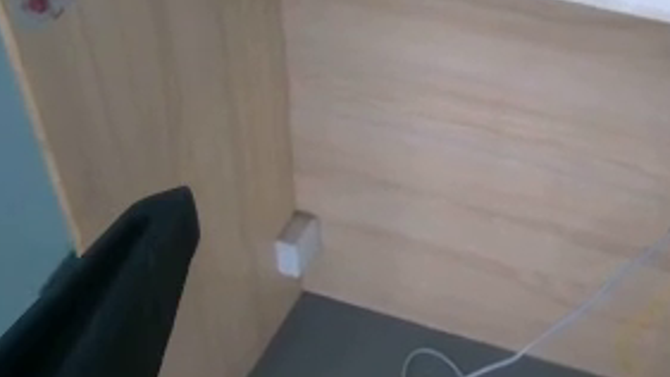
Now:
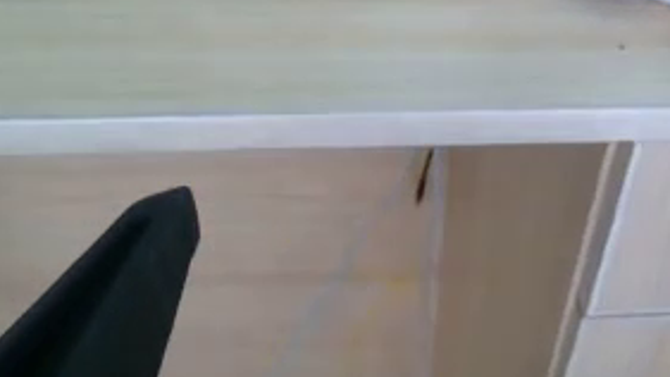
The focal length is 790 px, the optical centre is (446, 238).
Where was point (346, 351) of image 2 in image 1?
[625, 327]
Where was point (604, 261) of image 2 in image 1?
out of view
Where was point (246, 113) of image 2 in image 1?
out of view
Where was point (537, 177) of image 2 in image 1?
out of view
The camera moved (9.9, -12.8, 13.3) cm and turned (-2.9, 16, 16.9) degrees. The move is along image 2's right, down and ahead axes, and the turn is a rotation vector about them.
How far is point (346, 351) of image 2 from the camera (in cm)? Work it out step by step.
Same point in image 1: (625, 327)
Lens distortion: small
Corrected for the turn = (625, 327) rotated by (2.9, -16, -16.9) degrees = (416, 263)
Parallax in y = 263 - 351 = -88 px
Pixels from centre = 263 - 238 = 25 px
Depth = (focal length * move down - pixels from centre * move ahead) / parallax = (790 * (-12.8) - 25 * 13.3) / (-88) = (-10112 - 332.5) / (-88) = -10444.5 / (-88) = 118.7 cm
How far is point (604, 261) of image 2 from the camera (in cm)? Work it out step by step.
Same point in image 1: out of view, so can't triangulate
Estimated depth ≈ 42.9 cm
